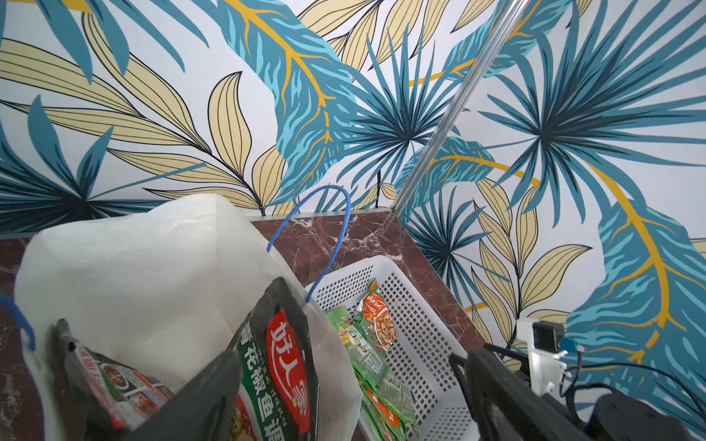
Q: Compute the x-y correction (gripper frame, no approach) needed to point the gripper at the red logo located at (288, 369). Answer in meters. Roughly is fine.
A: left 0.07 m, down 0.15 m
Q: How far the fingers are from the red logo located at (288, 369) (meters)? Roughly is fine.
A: 0.19 m
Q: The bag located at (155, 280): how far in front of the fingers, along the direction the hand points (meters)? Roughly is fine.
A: 0.21 m
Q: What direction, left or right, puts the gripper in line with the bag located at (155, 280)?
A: left
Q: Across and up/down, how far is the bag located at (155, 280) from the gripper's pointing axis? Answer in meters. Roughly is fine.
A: left 0.27 m, down 0.14 m
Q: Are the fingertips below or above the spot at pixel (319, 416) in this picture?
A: above
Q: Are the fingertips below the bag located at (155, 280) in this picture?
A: yes
